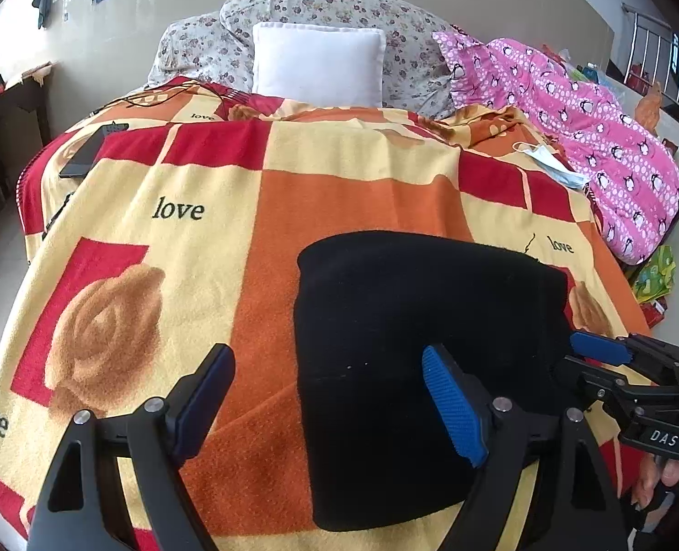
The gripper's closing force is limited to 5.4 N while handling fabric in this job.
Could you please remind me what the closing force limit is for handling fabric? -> The closing force limit is 5.4 N.
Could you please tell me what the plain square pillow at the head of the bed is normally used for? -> Resting the head on
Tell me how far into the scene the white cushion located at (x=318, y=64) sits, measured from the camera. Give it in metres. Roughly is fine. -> 0.61 meters
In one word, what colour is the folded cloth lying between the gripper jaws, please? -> Black
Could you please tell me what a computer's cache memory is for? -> Quick access to frequently used data
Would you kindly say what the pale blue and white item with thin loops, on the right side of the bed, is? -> A disposable face mask
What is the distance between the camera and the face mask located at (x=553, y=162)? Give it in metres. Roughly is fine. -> 0.46 meters
